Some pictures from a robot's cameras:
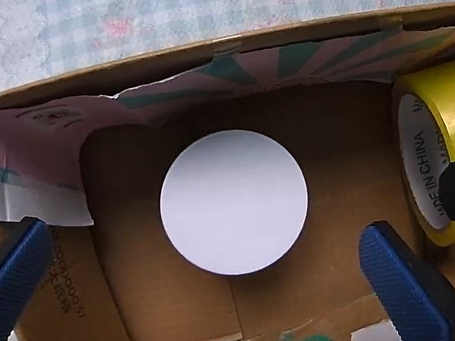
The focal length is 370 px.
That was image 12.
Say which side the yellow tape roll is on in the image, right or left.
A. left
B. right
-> B.
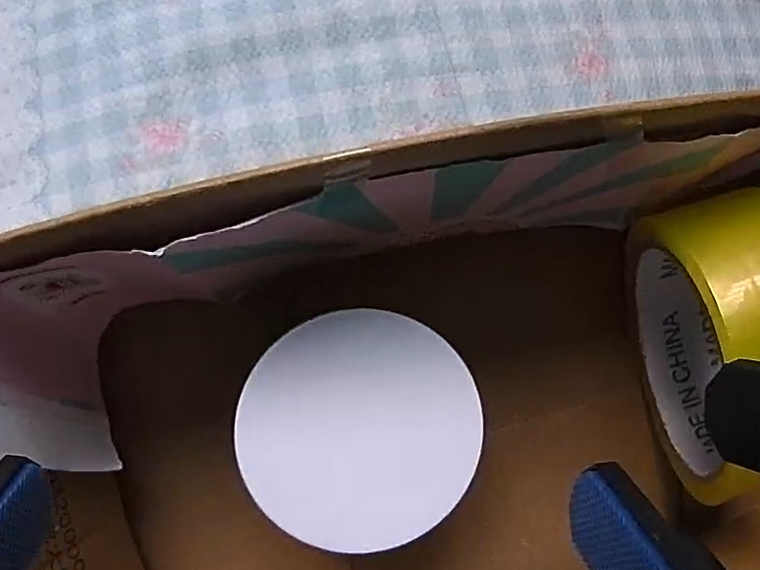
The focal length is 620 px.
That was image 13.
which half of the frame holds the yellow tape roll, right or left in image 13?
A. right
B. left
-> A.
